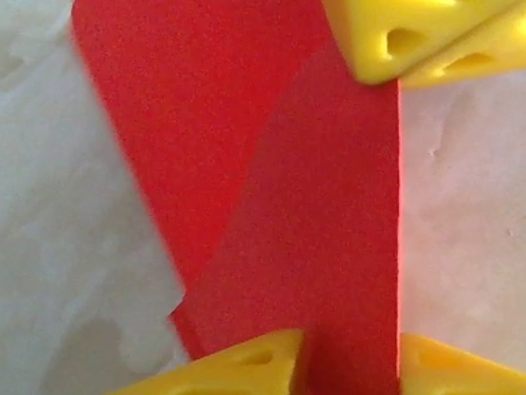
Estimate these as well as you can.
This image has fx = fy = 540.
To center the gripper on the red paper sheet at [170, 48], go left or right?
Left
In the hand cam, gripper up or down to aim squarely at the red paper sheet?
Up
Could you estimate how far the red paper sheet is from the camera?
Approx. 5.8 inches
